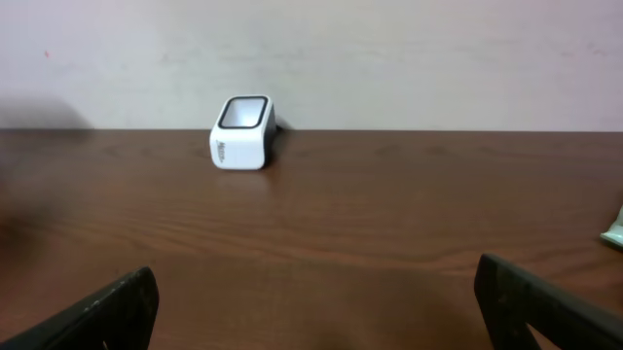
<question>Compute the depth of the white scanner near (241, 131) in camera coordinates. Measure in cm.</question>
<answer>~49 centimetres</answer>
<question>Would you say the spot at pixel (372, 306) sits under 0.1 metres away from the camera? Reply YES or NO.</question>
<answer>NO</answer>
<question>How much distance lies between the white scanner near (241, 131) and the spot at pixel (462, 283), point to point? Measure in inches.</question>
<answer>~14 inches</answer>
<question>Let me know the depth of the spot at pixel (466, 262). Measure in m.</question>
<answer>~0.31 metres</answer>
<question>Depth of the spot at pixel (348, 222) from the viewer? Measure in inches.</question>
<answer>~15 inches</answer>
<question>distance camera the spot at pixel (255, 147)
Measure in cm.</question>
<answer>~48 centimetres</answer>
